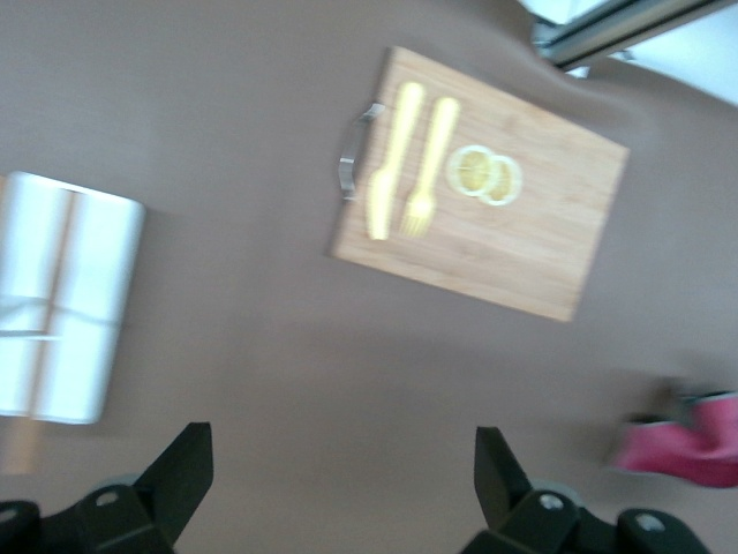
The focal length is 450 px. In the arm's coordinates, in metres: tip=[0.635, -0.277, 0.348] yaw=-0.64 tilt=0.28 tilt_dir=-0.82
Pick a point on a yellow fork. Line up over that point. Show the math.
Yellow fork: at (421, 202)
Spot straight below the gripper: (279, 297)
Gap right in the picture: about 0.164 m
Gap up in the picture: about 0.103 m
Picture right, in the arm's axes = (cos(yaw), sin(yaw)) = (cos(-0.64), sin(-0.64)) = (0.802, -0.597)
Picture up, in the arm's axes = (-sin(yaw), cos(yaw)) = (0.597, 0.802)
Move = gap right * picture right + gap up * picture up = 0.164 * (0.802, -0.597) + 0.103 * (0.597, 0.802) = (0.193, -0.015) m
Target = tip + move = (0.635, -0.277) + (0.193, -0.015) = (0.828, -0.292) m
Distance to move = sqrt(0.193^2 + (-0.015)^2) = 0.194 m
Lined up to begin with (within 0.02 m)? 0.194 >= 0.02, so no
